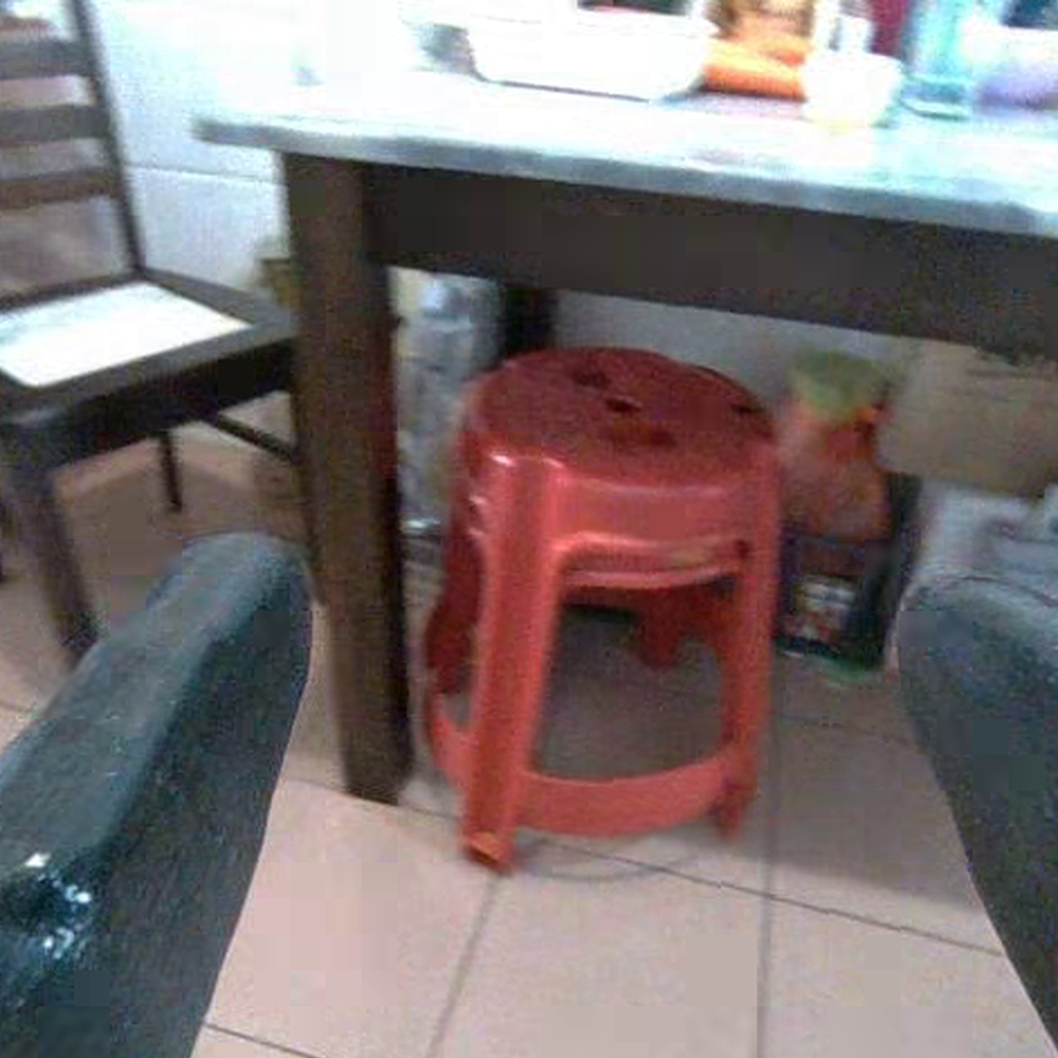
the table leg at [344, 304] z-depth: 27.0 in
object width the red plastic stool: 14.1 in
Distance (the red plastic stool at [618, 484], the table leg at [344, 304]): 10.0 in
